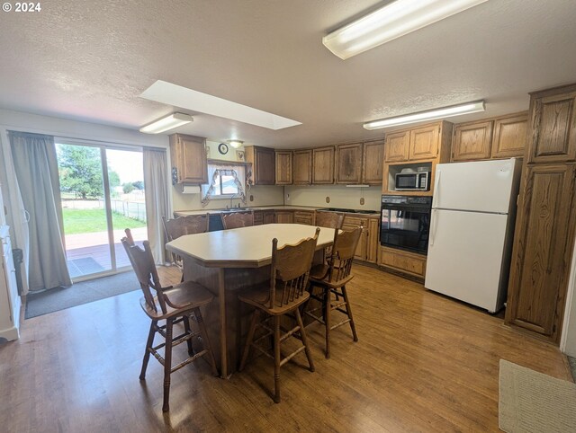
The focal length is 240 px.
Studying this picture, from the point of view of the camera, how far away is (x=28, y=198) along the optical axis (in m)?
3.11

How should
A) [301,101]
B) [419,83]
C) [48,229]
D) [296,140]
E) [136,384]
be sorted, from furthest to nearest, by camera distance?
[296,140] → [48,229] → [301,101] → [419,83] → [136,384]

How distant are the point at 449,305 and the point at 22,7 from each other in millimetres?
4297

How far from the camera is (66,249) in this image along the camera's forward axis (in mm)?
3508

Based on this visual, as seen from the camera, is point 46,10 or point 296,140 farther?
point 296,140

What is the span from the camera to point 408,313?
273cm

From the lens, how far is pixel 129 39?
1.49m

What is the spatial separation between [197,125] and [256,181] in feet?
6.65

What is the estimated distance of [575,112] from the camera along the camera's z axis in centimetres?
207

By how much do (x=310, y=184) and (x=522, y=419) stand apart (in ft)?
15.1

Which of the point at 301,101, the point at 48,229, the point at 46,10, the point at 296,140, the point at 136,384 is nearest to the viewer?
the point at 46,10

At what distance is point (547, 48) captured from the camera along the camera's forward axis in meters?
1.55

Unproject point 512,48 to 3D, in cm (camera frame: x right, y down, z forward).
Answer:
(145, -108, 156)

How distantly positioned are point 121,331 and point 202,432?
1.50m

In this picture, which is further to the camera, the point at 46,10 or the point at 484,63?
the point at 484,63

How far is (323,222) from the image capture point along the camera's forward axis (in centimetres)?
329

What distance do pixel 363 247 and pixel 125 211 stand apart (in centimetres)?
417

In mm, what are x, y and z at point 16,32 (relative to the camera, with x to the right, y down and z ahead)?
(-1575, -1069, 1406)

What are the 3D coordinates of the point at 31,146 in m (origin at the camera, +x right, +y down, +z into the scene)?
(-3.28, -0.89, 3.09)

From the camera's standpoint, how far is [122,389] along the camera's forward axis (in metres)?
1.68

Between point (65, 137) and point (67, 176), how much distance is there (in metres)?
0.53

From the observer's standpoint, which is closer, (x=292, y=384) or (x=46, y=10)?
(x=46, y=10)

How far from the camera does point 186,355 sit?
204 cm
